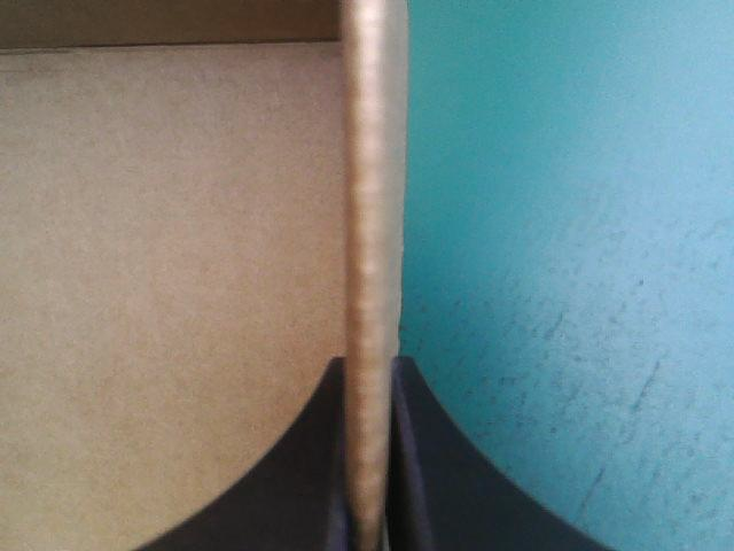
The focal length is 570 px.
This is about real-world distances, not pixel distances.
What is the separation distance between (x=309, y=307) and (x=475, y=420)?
0.151 meters

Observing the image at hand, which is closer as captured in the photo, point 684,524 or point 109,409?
point 109,409

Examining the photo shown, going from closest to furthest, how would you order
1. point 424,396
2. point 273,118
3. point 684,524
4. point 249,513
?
point 249,513
point 424,396
point 273,118
point 684,524

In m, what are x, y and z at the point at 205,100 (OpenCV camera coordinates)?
(-0.045, -0.042, 0.161)

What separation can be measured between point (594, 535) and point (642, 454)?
0.136 feet

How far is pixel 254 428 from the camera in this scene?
0.174 m

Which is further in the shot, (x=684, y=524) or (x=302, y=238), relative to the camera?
(x=684, y=524)

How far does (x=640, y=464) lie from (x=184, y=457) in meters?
0.196

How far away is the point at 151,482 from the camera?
0.587 ft

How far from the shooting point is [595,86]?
12.53 inches

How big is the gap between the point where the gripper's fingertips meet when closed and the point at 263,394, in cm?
6.1

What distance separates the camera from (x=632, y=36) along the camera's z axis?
32.1cm

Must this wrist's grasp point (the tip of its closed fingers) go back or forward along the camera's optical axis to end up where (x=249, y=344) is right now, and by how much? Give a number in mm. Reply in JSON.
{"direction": "forward", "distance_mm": 48}

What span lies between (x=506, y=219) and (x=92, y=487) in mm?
228

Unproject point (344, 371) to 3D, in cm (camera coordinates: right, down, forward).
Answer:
(-0.4, 2.3, 10.8)

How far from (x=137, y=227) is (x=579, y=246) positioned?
217 mm

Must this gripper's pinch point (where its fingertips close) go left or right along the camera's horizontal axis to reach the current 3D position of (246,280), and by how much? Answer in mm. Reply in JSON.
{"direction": "left", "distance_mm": 37}

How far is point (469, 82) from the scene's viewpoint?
13.68 inches

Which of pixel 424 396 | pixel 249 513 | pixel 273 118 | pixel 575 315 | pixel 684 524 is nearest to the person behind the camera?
pixel 249 513

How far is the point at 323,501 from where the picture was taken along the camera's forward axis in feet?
0.227

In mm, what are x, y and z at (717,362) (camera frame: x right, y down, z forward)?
(157, 51, 256)

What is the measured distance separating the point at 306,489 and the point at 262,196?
0.346ft

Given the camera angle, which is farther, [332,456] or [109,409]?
[109,409]

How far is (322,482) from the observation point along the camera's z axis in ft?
0.242

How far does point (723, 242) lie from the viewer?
10.67 inches

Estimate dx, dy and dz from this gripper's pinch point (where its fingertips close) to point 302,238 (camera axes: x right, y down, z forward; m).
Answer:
(-0.020, -0.035, 0.043)

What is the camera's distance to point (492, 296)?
0.299 metres
